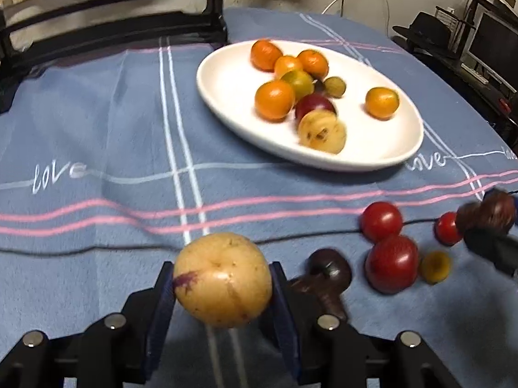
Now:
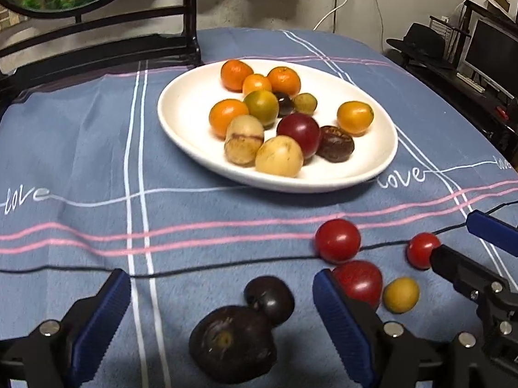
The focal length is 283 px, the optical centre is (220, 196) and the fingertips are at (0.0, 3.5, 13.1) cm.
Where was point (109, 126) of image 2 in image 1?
[141, 100]
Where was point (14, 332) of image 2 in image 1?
[59, 321]
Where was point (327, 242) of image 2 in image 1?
[375, 218]
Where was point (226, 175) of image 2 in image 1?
[274, 151]
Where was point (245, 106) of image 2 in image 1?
[289, 86]
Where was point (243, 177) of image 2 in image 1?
[292, 154]
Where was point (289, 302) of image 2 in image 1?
[349, 272]
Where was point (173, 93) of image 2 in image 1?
[209, 69]
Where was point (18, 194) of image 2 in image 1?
[50, 170]
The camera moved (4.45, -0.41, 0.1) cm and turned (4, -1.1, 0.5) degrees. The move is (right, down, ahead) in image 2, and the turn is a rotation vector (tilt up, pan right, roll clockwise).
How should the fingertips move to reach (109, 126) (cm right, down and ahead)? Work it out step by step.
Same point in image 1: (141, 100)
Lens distortion: too large to triangulate
Depth ≈ 29.7 cm
Right of the camera ≈ -12.6 cm
Down from the camera ≈ -8.0 cm
Offset = (right, down, depth) − fingertips = (-12.6, -8.0, 29.7) − (0.0, 3.5, 13.1) = (-12.6, -11.5, 16.6) cm
Between the fingers? no
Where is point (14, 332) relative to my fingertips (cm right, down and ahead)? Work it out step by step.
Same point in image 1: (59, 321)
Lens distortion: too large to triangulate
Depth ≈ 14.0 cm
Right of the camera ≈ -14.2 cm
Down from the camera ≈ 9.4 cm
Offset = (right, down, depth) − fingertips = (-14.2, 9.4, 14.0) − (0.0, 3.5, 13.1) = (-14.2, 5.9, 0.9) cm
Between the fingers? no
